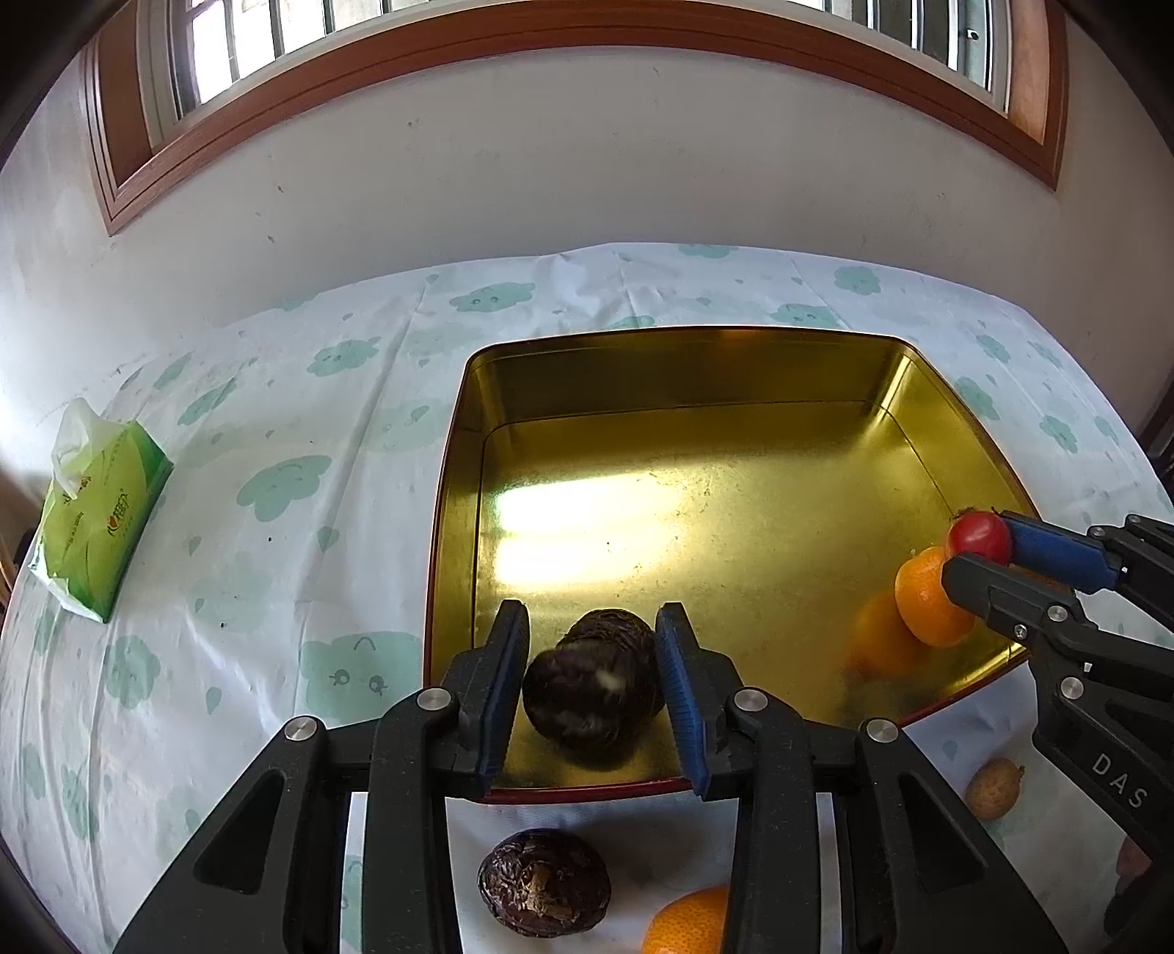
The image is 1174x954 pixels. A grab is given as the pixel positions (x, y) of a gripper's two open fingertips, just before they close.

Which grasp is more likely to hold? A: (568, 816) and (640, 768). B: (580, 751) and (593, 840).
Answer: B

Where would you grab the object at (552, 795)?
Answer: [[590, 753], [597, 837]]

